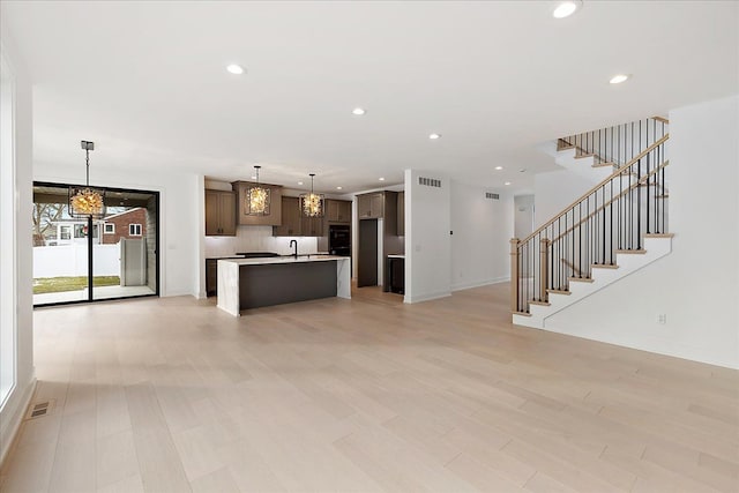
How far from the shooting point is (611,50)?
250 centimetres

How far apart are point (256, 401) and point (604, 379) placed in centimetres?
324

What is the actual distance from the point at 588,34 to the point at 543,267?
12.1 ft

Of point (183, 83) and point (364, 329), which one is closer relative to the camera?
point (183, 83)

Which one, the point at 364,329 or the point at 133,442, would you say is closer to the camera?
the point at 133,442

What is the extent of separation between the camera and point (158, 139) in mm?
4727

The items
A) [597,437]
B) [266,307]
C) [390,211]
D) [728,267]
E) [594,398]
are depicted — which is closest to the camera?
[597,437]

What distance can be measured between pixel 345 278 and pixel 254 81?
16.3ft

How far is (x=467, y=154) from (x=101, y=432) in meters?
5.77

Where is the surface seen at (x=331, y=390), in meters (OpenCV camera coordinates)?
(-0.33, 1.28, 2.87)

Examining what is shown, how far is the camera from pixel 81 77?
116 inches

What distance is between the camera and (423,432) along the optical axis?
2252 millimetres

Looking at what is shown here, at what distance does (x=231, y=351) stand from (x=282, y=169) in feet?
13.7

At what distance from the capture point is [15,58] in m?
2.41

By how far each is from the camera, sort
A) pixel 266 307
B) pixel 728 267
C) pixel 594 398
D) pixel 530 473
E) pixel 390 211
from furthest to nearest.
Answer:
pixel 390 211 → pixel 266 307 → pixel 728 267 → pixel 594 398 → pixel 530 473

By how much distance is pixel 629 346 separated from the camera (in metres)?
4.05

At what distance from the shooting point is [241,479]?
1.80 m

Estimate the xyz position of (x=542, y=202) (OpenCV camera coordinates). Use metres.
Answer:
(3.91, -0.99, 7.32)

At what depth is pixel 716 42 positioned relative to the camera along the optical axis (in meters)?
2.41

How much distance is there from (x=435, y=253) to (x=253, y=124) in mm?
4850

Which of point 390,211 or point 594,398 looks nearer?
point 594,398

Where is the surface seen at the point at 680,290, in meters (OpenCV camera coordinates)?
(3.60, 0.51, 3.74)

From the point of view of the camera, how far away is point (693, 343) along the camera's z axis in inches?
144
